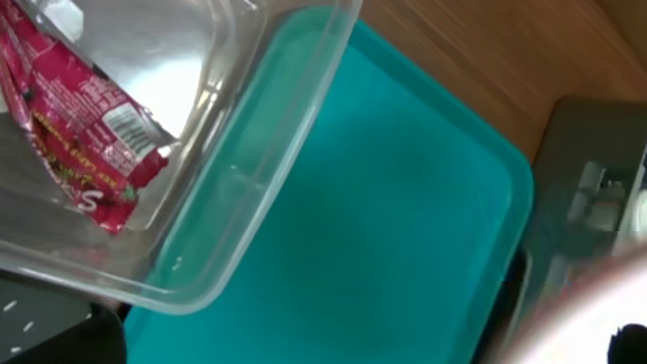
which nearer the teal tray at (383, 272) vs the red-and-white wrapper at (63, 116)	the red-and-white wrapper
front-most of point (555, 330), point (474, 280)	point (555, 330)
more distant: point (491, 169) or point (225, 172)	point (491, 169)
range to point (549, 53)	0.49 meters
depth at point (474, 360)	0.47 meters
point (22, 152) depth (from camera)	0.28 meters
